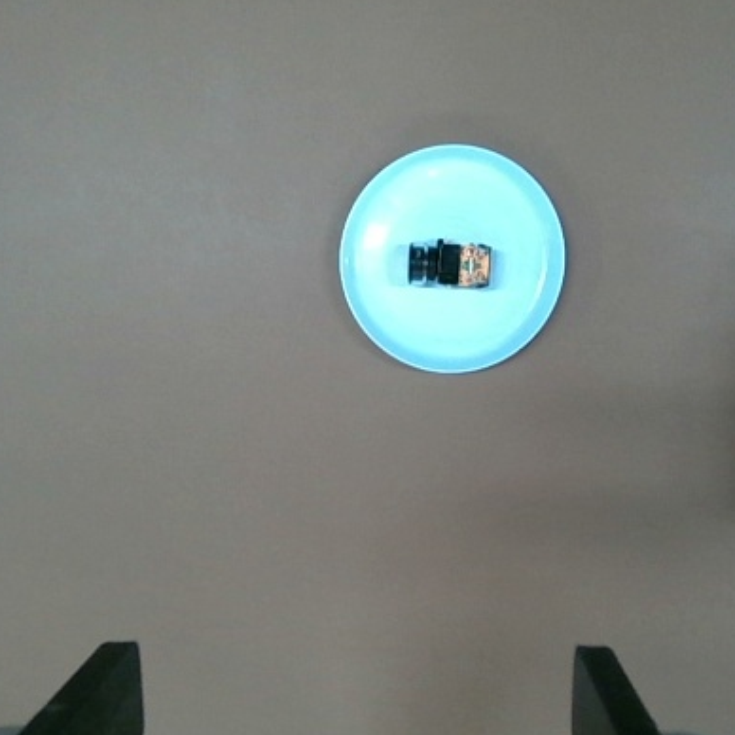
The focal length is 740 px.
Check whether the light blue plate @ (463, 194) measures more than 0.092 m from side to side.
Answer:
yes
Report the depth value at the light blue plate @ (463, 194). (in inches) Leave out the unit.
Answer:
23.9
